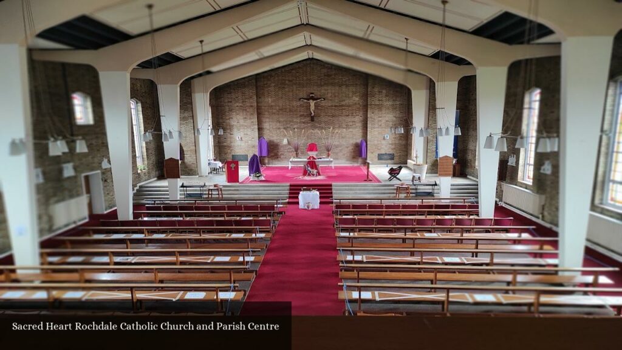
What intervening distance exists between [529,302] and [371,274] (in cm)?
279

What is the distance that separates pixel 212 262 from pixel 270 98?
1656cm

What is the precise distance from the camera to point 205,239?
7.61m

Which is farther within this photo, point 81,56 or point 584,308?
point 584,308

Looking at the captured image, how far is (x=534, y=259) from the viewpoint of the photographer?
2.88 meters

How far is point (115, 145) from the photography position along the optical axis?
2594mm

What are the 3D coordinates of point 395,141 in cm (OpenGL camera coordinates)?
(548, 220, -2141)

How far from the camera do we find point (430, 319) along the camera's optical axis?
2309 millimetres

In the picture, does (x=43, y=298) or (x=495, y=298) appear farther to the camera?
(x=495, y=298)

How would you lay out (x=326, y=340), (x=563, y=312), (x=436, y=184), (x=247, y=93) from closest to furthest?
(x=326, y=340) < (x=563, y=312) < (x=436, y=184) < (x=247, y=93)

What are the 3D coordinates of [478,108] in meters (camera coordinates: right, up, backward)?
(2.84, 1.13, -5.58)

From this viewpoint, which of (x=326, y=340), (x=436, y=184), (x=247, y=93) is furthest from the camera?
(x=247, y=93)

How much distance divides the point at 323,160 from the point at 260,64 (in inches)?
252

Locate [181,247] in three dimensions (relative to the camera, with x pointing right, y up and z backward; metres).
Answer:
(-2.65, -1.47, -6.71)

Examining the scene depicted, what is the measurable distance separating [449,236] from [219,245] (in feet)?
17.2

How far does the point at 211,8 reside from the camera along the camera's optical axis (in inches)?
365

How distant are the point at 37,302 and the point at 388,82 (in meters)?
20.8

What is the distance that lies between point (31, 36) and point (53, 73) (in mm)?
298

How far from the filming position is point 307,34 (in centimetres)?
1530

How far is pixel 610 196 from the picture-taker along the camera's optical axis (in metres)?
2.31

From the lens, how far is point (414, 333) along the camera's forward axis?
2207 mm

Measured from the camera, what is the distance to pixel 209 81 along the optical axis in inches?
712
